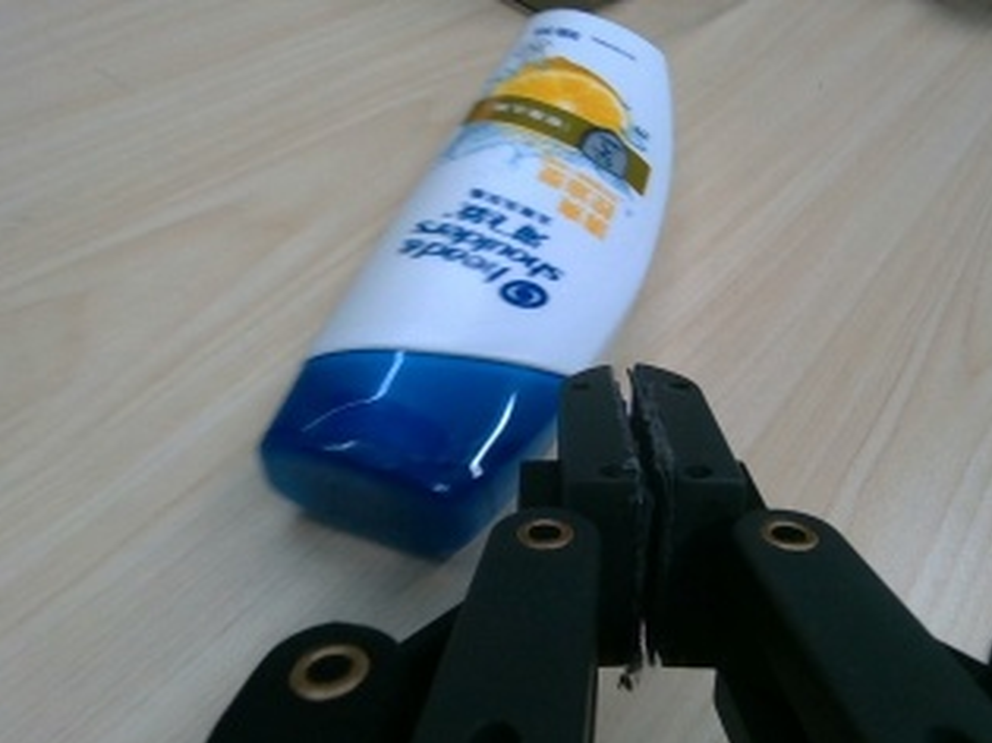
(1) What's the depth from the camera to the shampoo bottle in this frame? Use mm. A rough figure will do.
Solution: 147 mm.
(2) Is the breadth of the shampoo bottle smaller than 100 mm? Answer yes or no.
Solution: Yes.
